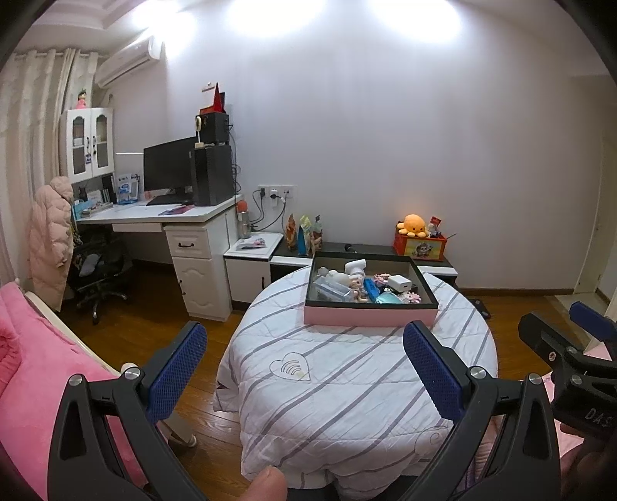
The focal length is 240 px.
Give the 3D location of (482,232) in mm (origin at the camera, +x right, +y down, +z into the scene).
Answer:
(1401, -162, 1455)

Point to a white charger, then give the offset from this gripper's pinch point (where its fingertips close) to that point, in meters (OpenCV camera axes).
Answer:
(399, 284), offset (0.221, 0.035, 0.376)

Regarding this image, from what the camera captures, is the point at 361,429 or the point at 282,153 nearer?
the point at 361,429

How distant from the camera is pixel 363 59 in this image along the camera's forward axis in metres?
1.14

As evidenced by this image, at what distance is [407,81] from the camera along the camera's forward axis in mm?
1150

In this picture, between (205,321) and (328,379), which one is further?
(205,321)

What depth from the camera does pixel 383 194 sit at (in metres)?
1.49

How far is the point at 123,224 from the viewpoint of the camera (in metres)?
1.26

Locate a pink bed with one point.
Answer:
(42,385)

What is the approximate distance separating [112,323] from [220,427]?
1.21 m

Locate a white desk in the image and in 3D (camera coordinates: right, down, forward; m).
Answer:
(185, 231), at (-0.653, -0.122, 1.211)

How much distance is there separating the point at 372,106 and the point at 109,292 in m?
2.42

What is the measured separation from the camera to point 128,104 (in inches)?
56.09

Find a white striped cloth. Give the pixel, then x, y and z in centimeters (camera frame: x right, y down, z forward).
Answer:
(347, 382), at (7.1, 20.3, 33.3)

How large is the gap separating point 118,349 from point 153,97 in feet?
6.47

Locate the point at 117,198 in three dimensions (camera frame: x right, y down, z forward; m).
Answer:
(-1.823, -0.545, 1.761)

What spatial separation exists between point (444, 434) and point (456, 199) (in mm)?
1617

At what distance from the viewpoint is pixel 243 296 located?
60.31 inches

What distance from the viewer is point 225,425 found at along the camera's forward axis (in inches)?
31.68

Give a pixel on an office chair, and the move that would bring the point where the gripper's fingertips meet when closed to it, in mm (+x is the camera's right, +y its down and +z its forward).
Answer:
[100,270], offset (-1503, 89, 1157)

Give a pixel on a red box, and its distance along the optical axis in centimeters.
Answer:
(418, 241), 136.1 centimeters

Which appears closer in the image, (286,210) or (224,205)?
(224,205)

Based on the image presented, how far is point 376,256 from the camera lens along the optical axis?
2.095 feet
